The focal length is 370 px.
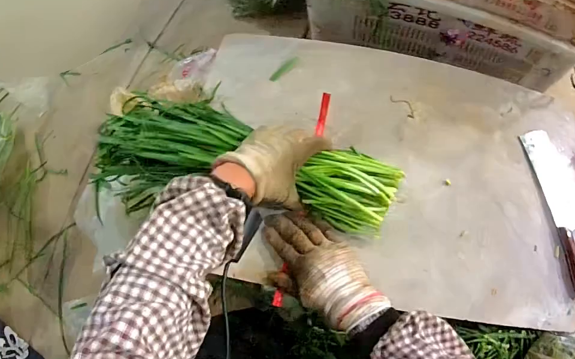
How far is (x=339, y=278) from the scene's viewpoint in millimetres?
428

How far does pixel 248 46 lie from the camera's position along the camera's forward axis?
624 millimetres

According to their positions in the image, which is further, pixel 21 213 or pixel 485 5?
pixel 21 213

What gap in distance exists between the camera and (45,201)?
89.9 cm

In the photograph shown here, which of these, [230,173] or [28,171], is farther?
[28,171]

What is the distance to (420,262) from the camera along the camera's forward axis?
47.3cm

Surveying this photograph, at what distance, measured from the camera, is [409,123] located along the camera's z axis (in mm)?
554

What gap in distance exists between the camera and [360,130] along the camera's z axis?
560 mm

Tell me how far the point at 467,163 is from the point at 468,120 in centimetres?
7.6

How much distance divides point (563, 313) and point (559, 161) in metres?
0.257

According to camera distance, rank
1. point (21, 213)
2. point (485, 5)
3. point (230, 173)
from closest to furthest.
1. point (230, 173)
2. point (485, 5)
3. point (21, 213)

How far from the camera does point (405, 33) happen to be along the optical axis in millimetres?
714

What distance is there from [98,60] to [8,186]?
0.491m

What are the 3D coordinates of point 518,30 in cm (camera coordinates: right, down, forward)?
(45.4, -31.4, 58.5)

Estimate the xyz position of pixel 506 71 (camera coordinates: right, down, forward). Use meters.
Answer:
(0.505, -0.267, 0.726)

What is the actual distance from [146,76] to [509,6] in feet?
3.210

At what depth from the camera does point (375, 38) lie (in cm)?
76.1

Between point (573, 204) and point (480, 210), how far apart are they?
188mm

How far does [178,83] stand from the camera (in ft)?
2.340

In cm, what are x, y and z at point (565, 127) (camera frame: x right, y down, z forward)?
(51.7, -11.6, 54.1)

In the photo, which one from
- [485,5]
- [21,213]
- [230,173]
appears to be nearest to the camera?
[230,173]

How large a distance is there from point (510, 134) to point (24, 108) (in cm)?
139.5
